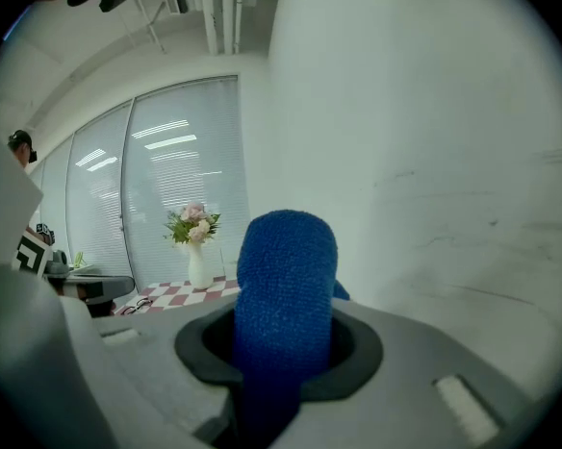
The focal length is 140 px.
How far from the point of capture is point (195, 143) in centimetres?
94.9

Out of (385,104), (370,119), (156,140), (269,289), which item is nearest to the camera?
(269,289)

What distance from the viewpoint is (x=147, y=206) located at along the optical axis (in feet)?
2.939

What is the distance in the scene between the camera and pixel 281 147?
91.0 centimetres

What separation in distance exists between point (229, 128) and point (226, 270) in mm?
1108

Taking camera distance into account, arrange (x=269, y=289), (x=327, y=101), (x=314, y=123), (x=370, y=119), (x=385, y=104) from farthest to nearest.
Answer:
(x=314, y=123) > (x=327, y=101) > (x=370, y=119) > (x=385, y=104) > (x=269, y=289)

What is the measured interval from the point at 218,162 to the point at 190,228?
28.56 inches

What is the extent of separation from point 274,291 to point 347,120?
15.79 inches

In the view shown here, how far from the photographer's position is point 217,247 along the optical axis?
39.88 inches

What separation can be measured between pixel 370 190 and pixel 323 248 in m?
0.268

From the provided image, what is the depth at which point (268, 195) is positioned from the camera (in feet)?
3.418

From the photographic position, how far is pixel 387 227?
9.59 inches

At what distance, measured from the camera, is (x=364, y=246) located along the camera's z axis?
1.032 ft

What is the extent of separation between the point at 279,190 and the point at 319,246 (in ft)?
3.299

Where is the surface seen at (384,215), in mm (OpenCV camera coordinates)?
(202, -16, 247)

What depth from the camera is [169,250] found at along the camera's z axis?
3.123 ft

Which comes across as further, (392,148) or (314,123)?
(314,123)

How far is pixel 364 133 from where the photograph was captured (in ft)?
0.833

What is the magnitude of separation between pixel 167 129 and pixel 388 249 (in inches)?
61.64

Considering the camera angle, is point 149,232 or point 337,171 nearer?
point 337,171

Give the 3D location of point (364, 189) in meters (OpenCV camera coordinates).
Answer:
(0.186, -0.077, 0.293)

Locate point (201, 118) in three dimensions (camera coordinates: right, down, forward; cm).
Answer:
(-65.5, -86.8, 94.0)

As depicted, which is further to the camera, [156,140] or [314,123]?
[156,140]
